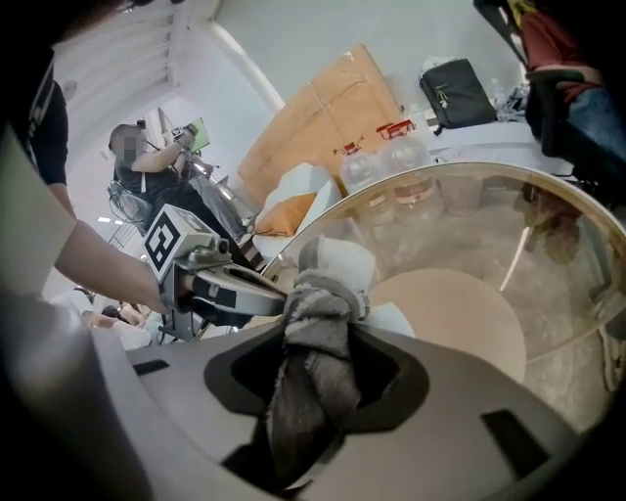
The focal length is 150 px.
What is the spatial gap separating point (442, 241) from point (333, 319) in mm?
793

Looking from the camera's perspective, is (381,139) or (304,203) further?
(304,203)

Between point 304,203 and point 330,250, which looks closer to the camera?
point 330,250

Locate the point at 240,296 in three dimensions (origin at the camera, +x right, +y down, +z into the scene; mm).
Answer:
(-77, 46, 141)

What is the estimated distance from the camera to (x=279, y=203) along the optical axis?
1.164 m

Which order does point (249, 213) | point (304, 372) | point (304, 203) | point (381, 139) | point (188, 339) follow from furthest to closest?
point (249, 213) → point (304, 203) → point (381, 139) → point (188, 339) → point (304, 372)

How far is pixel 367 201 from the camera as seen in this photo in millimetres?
343

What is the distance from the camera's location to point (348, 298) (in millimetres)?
103

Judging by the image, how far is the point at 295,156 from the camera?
121.0 cm

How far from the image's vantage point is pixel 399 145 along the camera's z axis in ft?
1.785

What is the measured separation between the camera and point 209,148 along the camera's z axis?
194.6 cm

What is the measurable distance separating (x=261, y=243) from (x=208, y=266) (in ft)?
3.732

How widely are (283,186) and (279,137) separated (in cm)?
47.1

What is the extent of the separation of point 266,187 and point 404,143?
165.2 cm

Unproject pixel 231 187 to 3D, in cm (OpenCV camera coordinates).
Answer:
(-151.9, -118.2, 238.7)

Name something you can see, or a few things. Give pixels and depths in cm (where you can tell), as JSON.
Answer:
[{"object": "cloth", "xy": [315, 323], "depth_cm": 9.0}, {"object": "plate", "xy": [405, 313]}]

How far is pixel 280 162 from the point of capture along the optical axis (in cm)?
137.0

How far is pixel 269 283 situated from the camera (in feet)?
0.627
